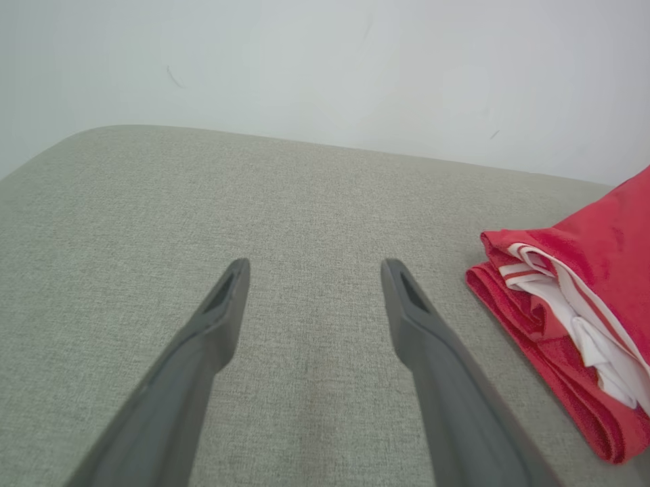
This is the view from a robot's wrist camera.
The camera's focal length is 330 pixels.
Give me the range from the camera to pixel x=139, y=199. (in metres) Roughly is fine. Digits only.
0.27
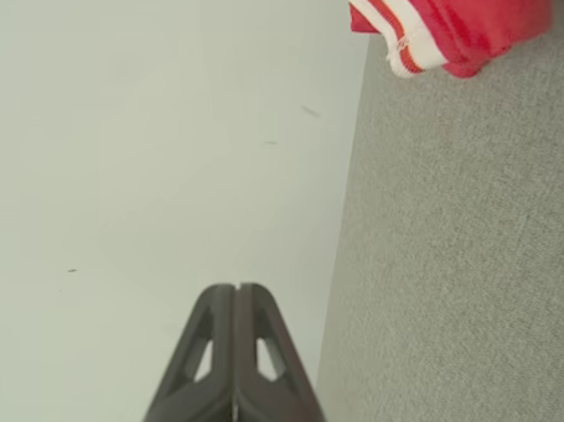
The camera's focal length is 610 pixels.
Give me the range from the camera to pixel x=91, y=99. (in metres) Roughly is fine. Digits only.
0.55
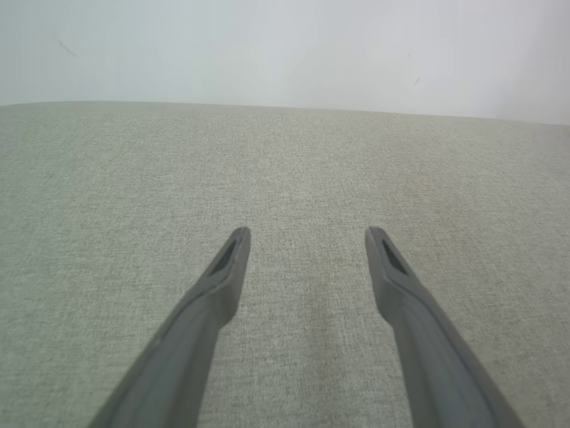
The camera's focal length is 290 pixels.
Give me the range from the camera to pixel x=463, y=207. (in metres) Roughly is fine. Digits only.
0.21
